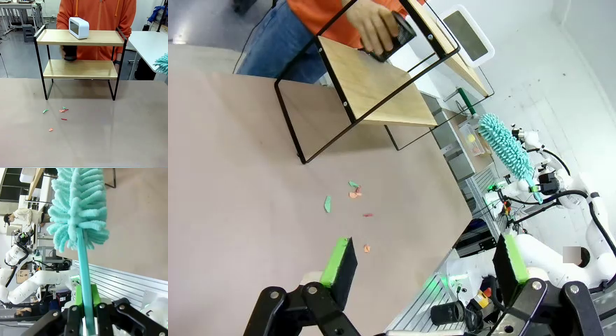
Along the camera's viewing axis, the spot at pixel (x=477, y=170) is 2.053 m out.
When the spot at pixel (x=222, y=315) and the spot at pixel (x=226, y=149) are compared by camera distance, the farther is the spot at pixel (x=226, y=149).
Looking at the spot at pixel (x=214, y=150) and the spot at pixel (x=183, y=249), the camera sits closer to the spot at pixel (x=183, y=249).
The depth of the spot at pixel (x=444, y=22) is 0.446 m.
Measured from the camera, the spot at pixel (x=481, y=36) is 0.455 m away.
